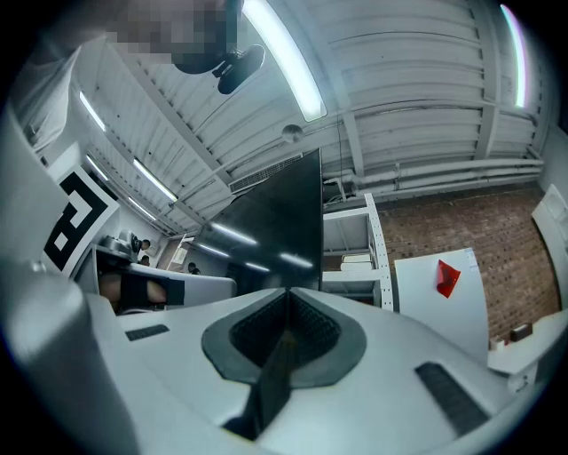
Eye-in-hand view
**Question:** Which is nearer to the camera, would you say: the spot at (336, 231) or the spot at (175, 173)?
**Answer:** the spot at (336, 231)

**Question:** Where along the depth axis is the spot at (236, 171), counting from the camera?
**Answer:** 2.01 m

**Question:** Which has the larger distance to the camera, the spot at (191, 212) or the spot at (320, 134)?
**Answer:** the spot at (191, 212)

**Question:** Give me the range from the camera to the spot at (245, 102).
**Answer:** 1.16 m

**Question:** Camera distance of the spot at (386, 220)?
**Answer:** 1.32 m

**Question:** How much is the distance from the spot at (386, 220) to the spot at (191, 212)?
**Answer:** 4.17 m

